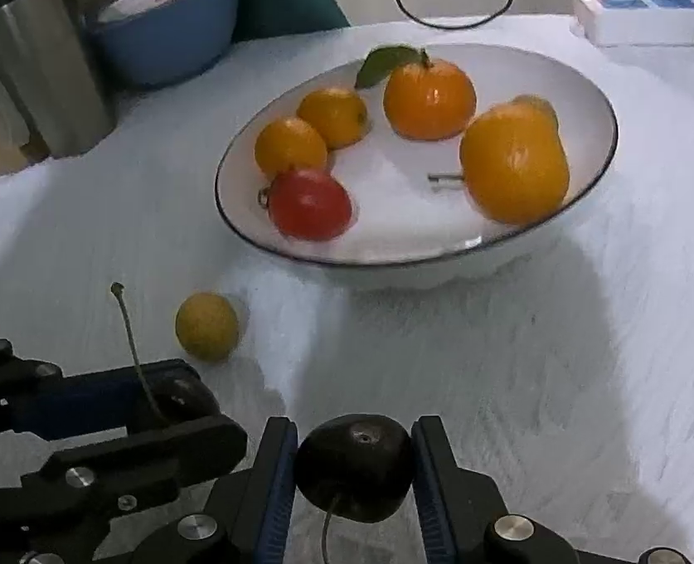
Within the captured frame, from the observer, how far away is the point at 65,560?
66 millimetres

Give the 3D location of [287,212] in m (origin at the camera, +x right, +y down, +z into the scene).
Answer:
(-0.023, -0.027, 0.198)

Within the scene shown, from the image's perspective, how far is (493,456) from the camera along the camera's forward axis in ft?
0.440

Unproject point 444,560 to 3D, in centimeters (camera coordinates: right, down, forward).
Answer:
(1.6, 4.5, 7.4)

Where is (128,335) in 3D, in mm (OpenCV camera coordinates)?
(-91, 22, 198)

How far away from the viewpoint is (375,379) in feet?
0.536

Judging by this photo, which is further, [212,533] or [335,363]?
[335,363]

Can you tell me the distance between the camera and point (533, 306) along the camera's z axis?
16.5 centimetres

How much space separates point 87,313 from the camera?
0.228 m

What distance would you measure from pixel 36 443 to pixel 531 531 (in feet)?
0.636

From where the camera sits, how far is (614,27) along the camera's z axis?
0.280m

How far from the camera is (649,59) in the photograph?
26.6 centimetres

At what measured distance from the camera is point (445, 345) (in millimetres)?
165

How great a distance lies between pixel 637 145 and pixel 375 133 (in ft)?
0.432

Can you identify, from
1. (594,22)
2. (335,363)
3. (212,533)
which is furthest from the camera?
(594,22)

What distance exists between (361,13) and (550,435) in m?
1.993

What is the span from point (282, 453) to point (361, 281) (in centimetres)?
7.6

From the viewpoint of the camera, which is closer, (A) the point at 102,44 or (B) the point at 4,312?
(B) the point at 4,312

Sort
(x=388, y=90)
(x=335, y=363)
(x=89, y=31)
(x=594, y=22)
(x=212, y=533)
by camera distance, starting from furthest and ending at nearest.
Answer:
(x=89, y=31) > (x=594, y=22) > (x=388, y=90) > (x=335, y=363) > (x=212, y=533)

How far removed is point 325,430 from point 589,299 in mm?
103

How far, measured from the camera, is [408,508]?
0.429 feet

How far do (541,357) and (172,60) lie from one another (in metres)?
0.389

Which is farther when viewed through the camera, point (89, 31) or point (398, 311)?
point (89, 31)
